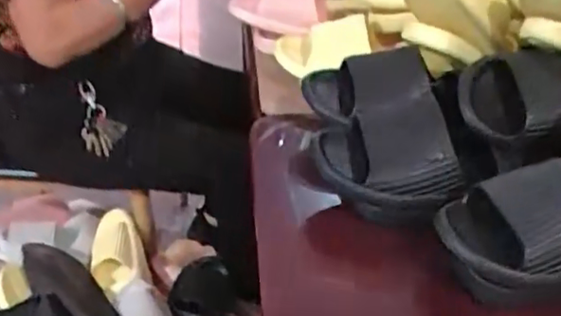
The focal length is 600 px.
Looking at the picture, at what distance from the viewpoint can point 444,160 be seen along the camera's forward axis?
56.3 centimetres

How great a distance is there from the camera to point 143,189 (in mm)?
1240

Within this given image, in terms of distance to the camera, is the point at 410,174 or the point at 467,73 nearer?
the point at 410,174

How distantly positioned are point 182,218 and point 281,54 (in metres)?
1.076

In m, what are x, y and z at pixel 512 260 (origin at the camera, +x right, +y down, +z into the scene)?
(0.199, 0.088, 0.488)

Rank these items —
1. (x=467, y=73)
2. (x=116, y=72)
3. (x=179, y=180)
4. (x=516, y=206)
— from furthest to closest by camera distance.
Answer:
(x=179, y=180) > (x=116, y=72) > (x=467, y=73) > (x=516, y=206)

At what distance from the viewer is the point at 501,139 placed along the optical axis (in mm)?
616

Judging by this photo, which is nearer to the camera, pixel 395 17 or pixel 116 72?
pixel 395 17

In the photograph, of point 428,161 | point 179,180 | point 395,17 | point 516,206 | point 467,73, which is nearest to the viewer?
point 516,206

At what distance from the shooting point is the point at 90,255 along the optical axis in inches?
50.03

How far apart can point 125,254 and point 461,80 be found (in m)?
0.863

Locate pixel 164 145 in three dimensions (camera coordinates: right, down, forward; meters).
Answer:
(-0.217, -0.022, 1.181)

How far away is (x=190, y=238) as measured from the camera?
165.1 cm

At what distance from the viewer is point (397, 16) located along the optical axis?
818 millimetres

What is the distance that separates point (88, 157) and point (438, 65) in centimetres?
70.7

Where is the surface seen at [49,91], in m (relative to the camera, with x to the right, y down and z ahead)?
(-0.407, -0.116, 1.141)

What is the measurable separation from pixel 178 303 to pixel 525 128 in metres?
0.839

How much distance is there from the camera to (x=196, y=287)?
1.219 metres

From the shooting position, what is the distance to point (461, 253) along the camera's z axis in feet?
1.652

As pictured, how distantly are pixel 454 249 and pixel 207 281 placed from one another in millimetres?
786

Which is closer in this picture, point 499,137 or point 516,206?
point 516,206

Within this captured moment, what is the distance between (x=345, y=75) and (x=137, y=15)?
1.693 feet

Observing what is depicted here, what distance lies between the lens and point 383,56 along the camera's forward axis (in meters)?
0.726
